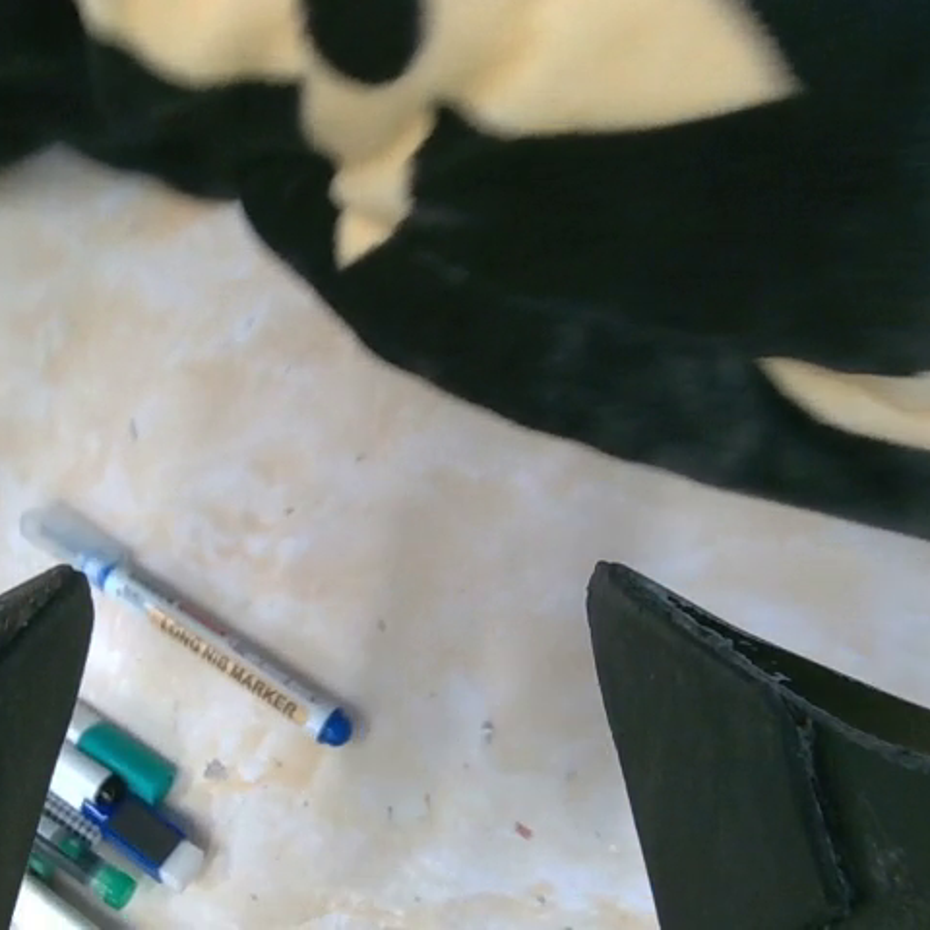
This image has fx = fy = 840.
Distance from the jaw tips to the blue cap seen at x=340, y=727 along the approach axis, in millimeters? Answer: Around 19 mm to go.
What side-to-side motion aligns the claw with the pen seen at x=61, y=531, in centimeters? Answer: Roughly 10.0 cm to the left.
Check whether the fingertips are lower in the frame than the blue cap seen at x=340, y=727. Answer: No.
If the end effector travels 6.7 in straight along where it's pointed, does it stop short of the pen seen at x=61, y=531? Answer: No.
